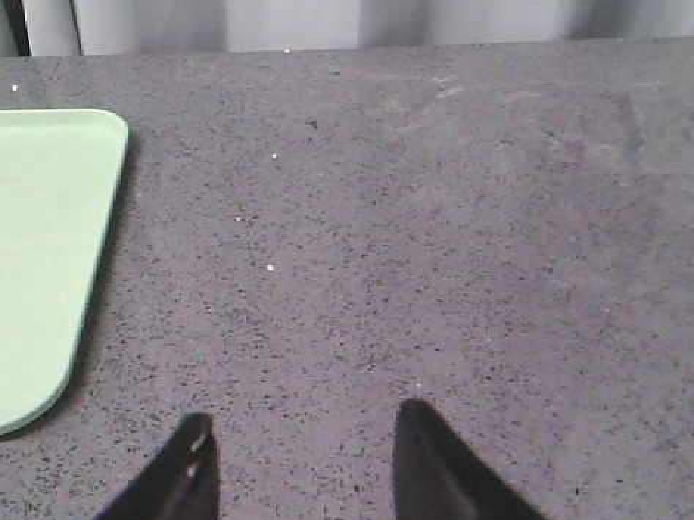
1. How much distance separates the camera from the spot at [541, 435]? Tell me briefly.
Close to 33.7 cm.
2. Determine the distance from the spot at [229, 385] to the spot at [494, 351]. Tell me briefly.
About 13.4 cm apart.
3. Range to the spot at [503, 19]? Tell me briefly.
Approximately 61.3 cm.
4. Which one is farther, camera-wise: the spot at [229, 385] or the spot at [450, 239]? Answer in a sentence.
The spot at [450, 239], it's more distant.
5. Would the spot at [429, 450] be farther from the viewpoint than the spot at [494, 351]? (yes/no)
no
